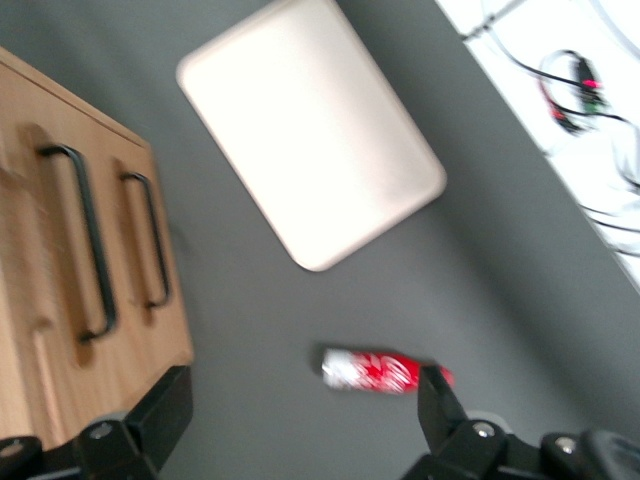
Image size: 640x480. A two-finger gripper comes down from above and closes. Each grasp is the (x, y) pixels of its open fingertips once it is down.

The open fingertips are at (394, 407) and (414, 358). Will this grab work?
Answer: No

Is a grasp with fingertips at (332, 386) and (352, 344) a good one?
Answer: Yes

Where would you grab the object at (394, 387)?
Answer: [[363, 390], [370, 344]]

